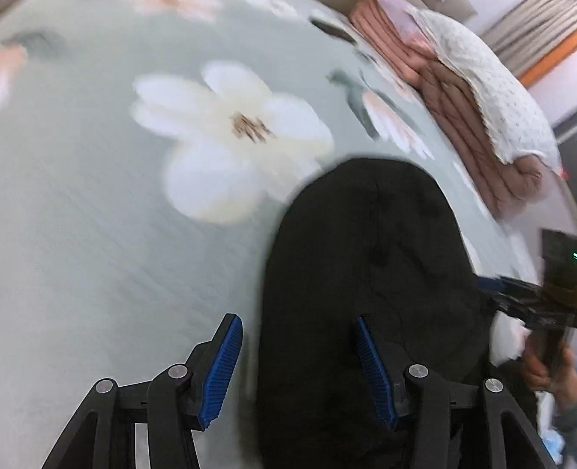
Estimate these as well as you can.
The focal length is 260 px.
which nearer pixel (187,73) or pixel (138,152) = pixel (138,152)
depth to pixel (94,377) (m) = 0.088
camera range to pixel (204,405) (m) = 0.062
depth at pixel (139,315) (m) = 0.116
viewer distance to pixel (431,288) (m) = 0.164
